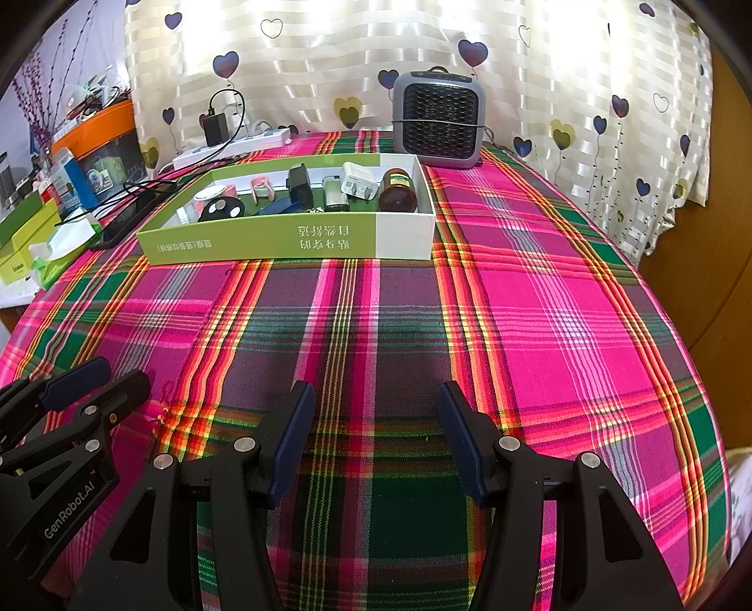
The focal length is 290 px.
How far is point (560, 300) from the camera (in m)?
0.167
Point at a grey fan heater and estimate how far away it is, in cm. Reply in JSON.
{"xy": [437, 109], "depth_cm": 28.0}
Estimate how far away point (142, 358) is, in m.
0.135
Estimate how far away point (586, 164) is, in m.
0.482
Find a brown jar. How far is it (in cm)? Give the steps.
Location: (398, 196)
Endpoints: (379, 190), (415, 190)
Apparent span = 415 − 379 = 36 px
Actual span ≈ 2.8 cm
Distance from the camera = focal length × actual span ÷ apparent span = 290 × 2.8 ÷ 36 = 22.6 cm
